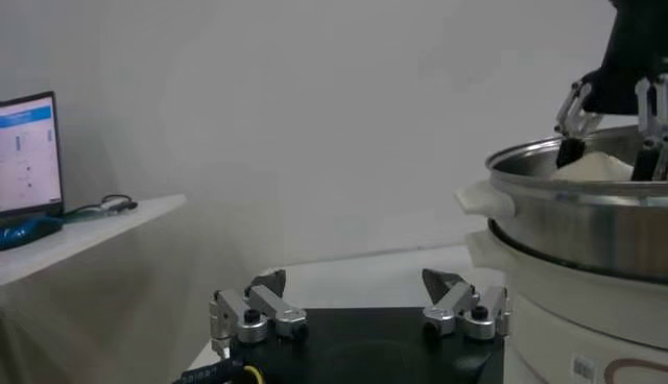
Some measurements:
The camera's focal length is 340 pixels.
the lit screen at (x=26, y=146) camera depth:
27.0 inches
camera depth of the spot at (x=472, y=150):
26.4 inches
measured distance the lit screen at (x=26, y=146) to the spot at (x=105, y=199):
8.6 inches
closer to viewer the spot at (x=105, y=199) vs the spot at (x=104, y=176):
the spot at (x=105, y=199)
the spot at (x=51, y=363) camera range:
36.3 inches
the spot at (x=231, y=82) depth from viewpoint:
27.5 inches
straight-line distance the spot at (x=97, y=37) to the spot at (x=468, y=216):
33.8 inches
